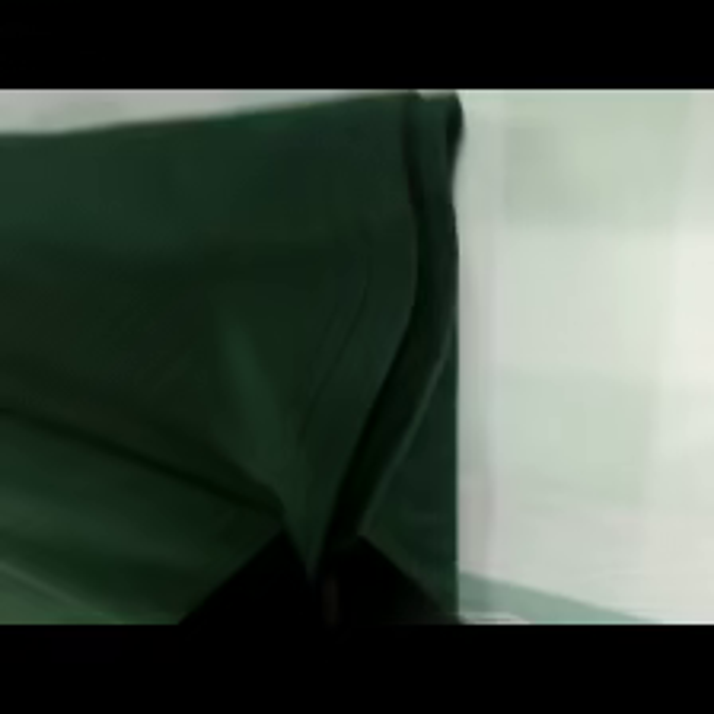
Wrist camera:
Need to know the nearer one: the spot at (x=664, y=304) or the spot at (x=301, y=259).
Looking at the spot at (x=664, y=304) and the spot at (x=301, y=259), the camera sits closer to the spot at (x=664, y=304).
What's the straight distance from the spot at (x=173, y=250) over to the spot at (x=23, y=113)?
From the spot at (x=173, y=250) to the spot at (x=23, y=113) it is 0.074 meters.
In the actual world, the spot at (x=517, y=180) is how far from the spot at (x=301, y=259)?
The distance of the spot at (x=517, y=180) from the spot at (x=301, y=259) is about 0.073 meters.
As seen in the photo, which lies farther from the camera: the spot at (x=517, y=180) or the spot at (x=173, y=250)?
Comparing the spot at (x=517, y=180) with the spot at (x=173, y=250), the object at greater depth is the spot at (x=173, y=250).
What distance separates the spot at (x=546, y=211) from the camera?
The z-distance from the camera to the spot at (x=546, y=211) is 0.185 meters.
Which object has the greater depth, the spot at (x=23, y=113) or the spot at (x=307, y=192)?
Between the spot at (x=23, y=113) and the spot at (x=307, y=192), the more distant from the lens is the spot at (x=23, y=113).
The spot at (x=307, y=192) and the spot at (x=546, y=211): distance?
Measured in 3D, the distance from the spot at (x=307, y=192) to the spot at (x=546, y=211) is 0.070 meters.
